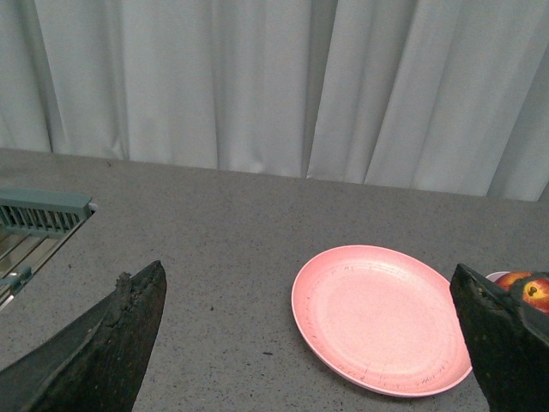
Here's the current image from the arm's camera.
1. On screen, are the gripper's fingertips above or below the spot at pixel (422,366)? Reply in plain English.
The gripper's fingertips appear above the spot at pixel (422,366) in the photo.
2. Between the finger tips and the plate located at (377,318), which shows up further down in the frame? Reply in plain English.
The plate located at (377,318) is further down in the frame.
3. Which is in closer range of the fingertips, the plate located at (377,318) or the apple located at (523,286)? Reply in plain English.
Go with the plate.
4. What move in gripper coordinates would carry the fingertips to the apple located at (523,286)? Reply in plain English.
Go 292 mm to the right, 217 mm down and 230 mm forward.
